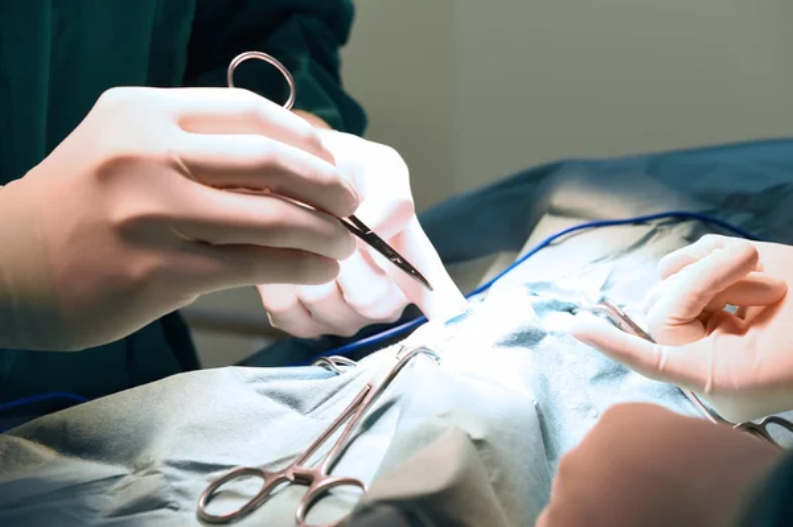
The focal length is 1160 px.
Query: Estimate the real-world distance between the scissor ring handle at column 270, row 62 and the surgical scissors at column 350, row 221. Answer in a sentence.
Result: The Euclidean distance from the scissor ring handle at column 270, row 62 to the surgical scissors at column 350, row 221 measures 3.8 inches.
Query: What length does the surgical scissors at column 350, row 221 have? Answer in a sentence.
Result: End to end, the surgical scissors at column 350, row 221 span about 5.2 inches.
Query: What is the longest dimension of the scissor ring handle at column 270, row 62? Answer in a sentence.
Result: End to end, the scissor ring handle at column 270, row 62 spans about 1.2 inches.
